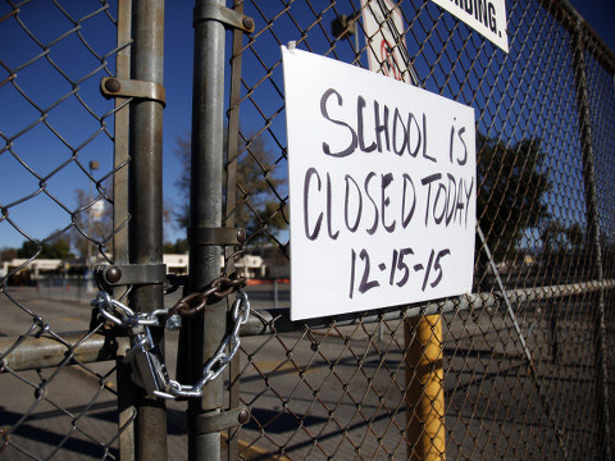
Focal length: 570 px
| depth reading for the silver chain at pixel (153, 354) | 81cm |
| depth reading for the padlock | 79cm |
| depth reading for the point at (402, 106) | 116cm |
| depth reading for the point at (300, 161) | 95cm |
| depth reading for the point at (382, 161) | 110cm |
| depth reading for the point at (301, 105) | 96cm |
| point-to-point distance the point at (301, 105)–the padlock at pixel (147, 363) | 48cm |
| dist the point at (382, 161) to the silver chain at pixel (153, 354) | 56cm |
